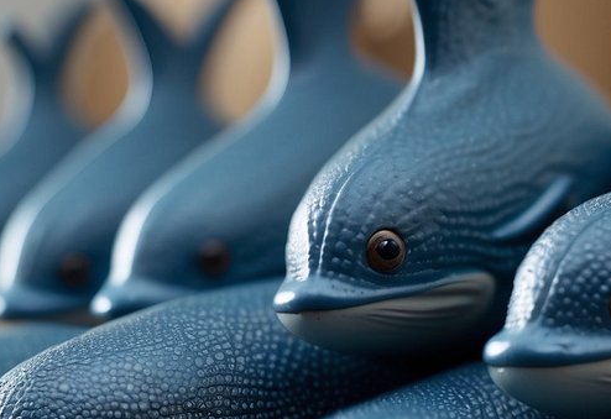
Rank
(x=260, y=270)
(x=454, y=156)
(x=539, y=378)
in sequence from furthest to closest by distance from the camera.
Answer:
(x=260, y=270) > (x=454, y=156) > (x=539, y=378)

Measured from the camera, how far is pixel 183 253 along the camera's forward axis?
0.64 metres

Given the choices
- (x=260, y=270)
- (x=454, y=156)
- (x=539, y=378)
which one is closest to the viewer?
(x=539, y=378)

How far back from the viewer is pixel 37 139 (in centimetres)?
86

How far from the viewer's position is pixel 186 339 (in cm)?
56

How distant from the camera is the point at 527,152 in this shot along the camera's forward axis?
1.76 feet

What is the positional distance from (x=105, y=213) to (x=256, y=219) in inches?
4.4

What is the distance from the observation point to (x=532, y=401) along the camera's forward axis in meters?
0.45

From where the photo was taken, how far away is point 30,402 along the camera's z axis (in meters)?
0.54

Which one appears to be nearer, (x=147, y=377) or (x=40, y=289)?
(x=147, y=377)

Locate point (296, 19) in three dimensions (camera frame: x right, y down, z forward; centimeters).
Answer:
(0, -7, 68)

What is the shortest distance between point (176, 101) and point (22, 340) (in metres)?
0.15

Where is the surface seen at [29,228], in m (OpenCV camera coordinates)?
(-0.11, 0.01, 0.73)

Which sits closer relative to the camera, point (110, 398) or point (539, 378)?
point (539, 378)

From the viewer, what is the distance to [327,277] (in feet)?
1.66

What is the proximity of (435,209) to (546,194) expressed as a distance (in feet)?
0.12

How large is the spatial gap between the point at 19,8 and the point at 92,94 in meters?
0.22

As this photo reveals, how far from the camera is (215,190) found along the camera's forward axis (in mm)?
642

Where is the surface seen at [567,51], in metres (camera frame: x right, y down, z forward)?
(0.16, -0.10, 1.17)

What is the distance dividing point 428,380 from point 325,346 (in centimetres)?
3

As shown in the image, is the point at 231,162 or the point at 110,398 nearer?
the point at 110,398

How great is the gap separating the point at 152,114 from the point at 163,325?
23cm

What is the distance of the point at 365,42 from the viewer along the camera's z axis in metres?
1.36
